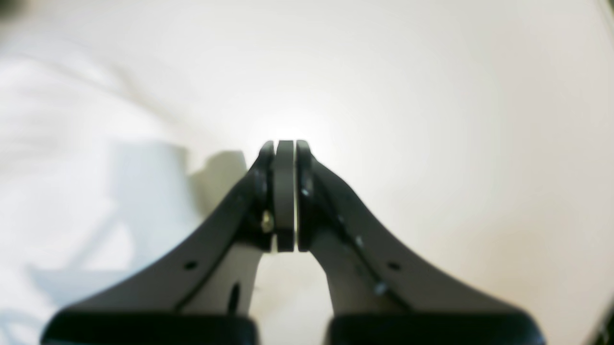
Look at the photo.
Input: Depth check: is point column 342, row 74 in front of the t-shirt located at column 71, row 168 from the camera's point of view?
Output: no
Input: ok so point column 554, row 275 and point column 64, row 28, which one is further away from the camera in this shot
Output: point column 554, row 275
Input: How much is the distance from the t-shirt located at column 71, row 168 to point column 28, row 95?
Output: 2.0 inches
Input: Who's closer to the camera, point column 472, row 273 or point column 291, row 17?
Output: point column 291, row 17
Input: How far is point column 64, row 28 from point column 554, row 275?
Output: 21.6 inches
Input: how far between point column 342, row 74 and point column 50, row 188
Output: 8.7 inches
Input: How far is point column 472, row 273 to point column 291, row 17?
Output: 12.4 inches
